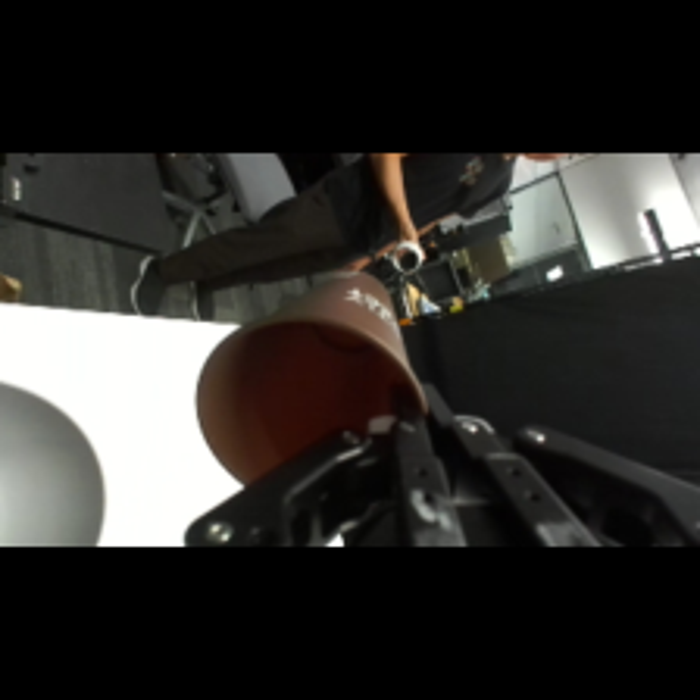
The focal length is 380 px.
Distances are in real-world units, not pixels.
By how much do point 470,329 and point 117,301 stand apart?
50.60 inches

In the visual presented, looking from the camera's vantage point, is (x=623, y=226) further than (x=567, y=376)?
Yes

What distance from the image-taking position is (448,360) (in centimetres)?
93.4

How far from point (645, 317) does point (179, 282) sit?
1570mm

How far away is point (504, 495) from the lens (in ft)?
0.273

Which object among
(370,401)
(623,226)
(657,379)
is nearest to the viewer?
(370,401)

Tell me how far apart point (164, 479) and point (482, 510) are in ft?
1.305

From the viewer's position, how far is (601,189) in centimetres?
375.4

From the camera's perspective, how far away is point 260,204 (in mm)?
1425

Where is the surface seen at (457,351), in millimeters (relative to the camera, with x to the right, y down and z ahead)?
(261, -8, 929)

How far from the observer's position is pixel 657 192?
11.741 feet

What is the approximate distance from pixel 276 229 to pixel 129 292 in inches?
26.20

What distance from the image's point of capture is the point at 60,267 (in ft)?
4.241

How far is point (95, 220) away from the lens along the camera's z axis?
76.8cm

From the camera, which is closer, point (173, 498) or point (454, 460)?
point (454, 460)

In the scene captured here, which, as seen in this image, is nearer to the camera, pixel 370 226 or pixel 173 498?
pixel 173 498

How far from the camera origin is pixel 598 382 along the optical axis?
82.1 centimetres

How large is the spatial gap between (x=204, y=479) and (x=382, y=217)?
1.038m

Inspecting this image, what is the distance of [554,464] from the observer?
105 mm

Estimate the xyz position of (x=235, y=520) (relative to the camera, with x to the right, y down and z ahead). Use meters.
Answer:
(-0.025, 0.037, 0.083)

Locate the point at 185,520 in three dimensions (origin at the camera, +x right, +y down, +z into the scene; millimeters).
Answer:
(-178, 179, 407)

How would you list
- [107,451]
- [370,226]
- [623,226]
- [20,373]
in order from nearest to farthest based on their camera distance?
[20,373] → [107,451] → [370,226] → [623,226]

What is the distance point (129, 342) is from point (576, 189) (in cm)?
457.5
